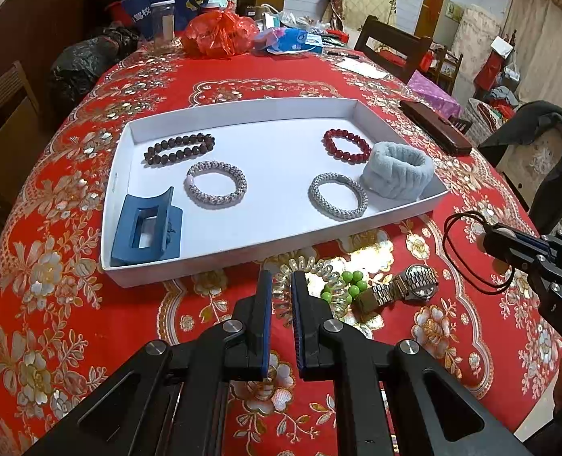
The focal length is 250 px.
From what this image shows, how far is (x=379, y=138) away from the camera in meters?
0.322

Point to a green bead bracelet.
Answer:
[347,279]

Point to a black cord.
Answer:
[460,251]

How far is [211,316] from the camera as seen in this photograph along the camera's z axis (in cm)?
16.7

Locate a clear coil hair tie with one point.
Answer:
[311,275]

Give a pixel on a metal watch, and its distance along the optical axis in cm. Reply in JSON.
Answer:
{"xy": [414, 281], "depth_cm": 18.8}

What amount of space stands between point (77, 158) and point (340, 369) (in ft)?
1.245

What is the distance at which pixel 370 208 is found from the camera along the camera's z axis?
0.798ft

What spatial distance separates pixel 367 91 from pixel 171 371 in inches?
22.53

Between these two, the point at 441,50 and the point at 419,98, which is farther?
the point at 441,50

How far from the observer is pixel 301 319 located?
8.4cm

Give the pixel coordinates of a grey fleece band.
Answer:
[398, 170]

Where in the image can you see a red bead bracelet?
(345, 145)

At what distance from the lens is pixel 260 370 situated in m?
0.067

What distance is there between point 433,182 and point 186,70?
20.98 inches

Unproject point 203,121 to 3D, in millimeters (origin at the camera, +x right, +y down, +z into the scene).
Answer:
(-101, -137, 290)

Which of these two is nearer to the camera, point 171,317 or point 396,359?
point 396,359

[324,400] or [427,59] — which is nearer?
[324,400]

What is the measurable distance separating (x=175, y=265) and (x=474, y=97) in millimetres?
3845

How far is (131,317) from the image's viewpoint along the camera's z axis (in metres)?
0.155

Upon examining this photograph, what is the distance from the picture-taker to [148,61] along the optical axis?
50.7 cm

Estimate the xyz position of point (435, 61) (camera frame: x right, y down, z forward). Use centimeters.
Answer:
(200.5, -213.3, 220.8)

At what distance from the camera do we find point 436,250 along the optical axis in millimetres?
225
